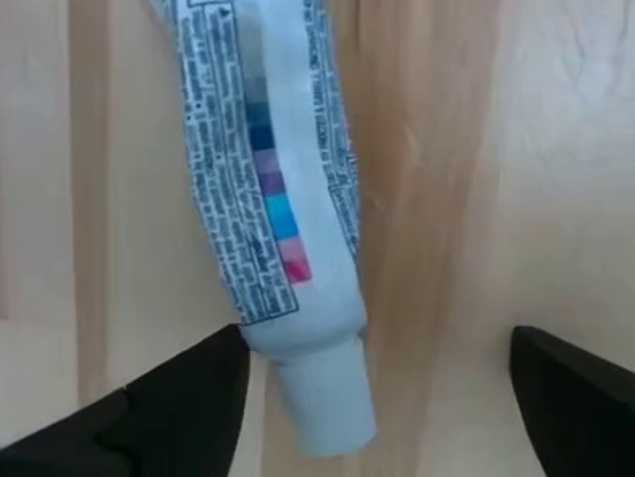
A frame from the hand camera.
In camera coordinates, the surface at 451,348 has a depth of 97 mm.
Measured from the camera, the surface at 254,311 is 79 mm away.
From the viewpoint of this photo, the surface at 249,291 is 78 mm away.
Depth-wise, of the surface at 10,235 and the surface at 343,206, the nearer is the surface at 343,206.
The scene depth at the surface at 323,314 is 78 mm.
